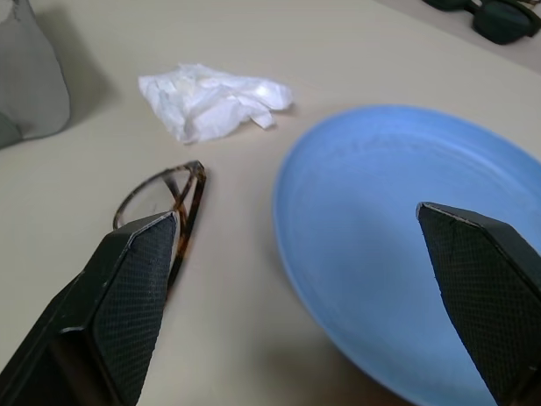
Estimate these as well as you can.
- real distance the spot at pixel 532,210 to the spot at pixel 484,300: 7.9 inches
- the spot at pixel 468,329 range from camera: 3.1 inches
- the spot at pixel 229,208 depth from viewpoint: 8.1 inches
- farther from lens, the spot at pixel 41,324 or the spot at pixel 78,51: the spot at pixel 78,51
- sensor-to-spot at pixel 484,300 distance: 2.9 inches
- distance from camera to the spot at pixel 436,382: 5.7 inches
